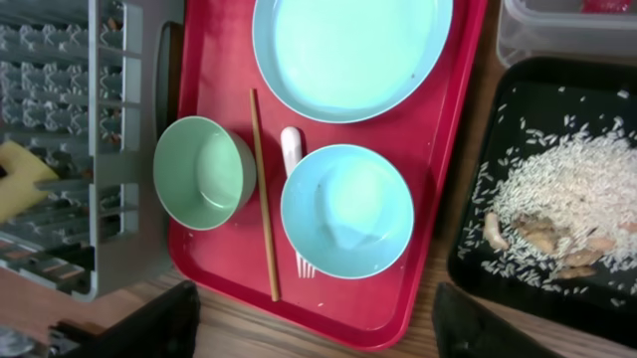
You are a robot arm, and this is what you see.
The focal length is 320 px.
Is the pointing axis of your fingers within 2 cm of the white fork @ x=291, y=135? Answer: No
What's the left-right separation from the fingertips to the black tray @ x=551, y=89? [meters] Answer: right by 0.187
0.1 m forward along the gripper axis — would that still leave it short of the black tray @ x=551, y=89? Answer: Yes
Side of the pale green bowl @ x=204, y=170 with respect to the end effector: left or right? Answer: left
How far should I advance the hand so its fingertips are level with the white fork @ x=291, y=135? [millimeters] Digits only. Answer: 246
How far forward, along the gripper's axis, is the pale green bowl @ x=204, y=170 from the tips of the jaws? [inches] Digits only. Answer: 11.2
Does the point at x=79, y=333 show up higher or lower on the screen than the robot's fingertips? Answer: Lower
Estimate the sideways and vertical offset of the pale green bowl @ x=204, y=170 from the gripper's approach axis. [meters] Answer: left by 0.135 and down by 0.081
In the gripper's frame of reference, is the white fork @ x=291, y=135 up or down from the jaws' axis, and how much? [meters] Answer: down by 0.027
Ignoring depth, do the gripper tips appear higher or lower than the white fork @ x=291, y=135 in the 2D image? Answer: Lower
